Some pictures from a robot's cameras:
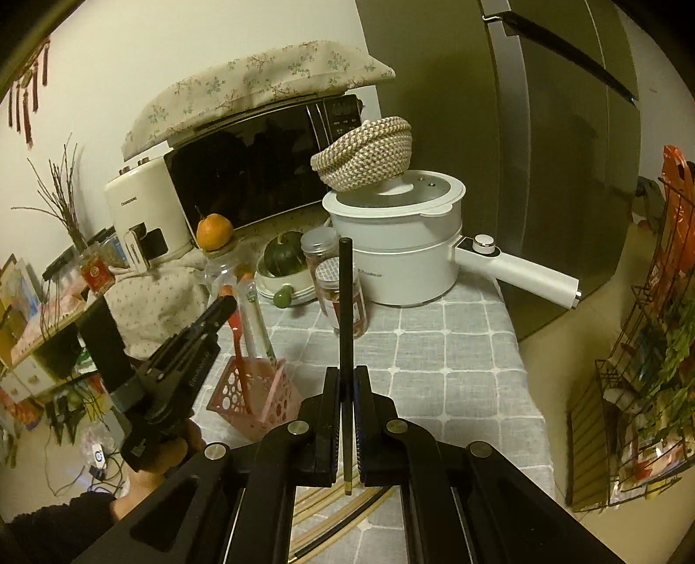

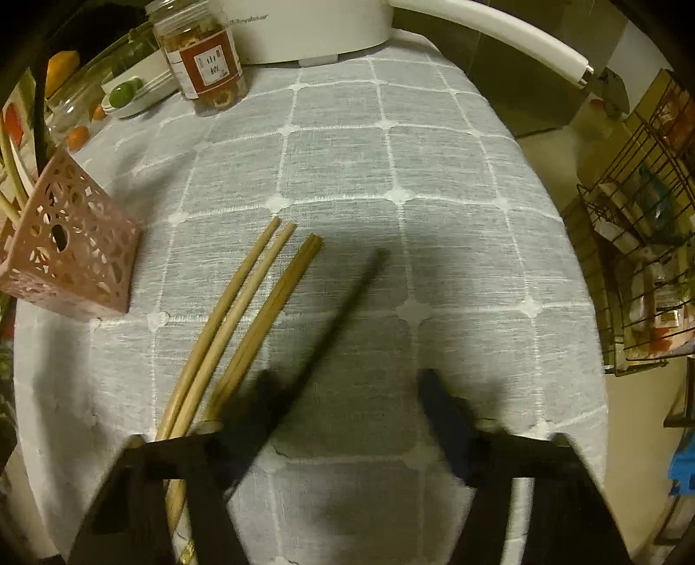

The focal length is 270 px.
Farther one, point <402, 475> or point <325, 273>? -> It would be point <325, 273>.
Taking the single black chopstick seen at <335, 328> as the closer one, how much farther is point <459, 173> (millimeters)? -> Looks like 24 millimetres.
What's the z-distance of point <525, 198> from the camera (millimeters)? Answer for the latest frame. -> The depth is 145 millimetres.
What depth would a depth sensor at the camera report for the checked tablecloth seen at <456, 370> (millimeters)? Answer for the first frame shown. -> Around 325 millimetres.
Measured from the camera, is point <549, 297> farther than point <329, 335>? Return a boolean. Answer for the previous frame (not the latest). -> False
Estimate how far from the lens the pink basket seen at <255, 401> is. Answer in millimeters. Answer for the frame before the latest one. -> It's 292 millimetres away.
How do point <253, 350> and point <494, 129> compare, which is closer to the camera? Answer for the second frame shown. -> Going with point <253, 350>.
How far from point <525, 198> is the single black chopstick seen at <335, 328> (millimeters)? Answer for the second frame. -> Straight line: 154 millimetres.
